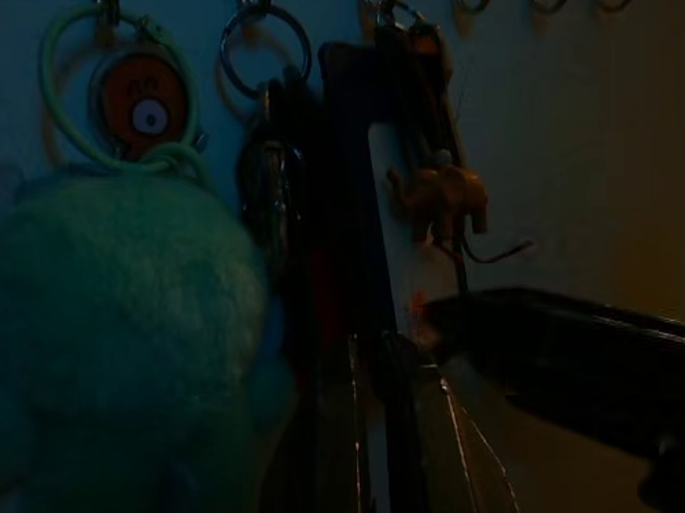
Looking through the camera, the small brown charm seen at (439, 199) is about 6 in away.
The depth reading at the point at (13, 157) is 5 in.
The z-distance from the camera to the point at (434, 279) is 7 in.
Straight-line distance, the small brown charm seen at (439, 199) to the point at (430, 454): 4 in.
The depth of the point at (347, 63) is 6 in.
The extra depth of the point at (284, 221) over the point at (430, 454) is 3 in.
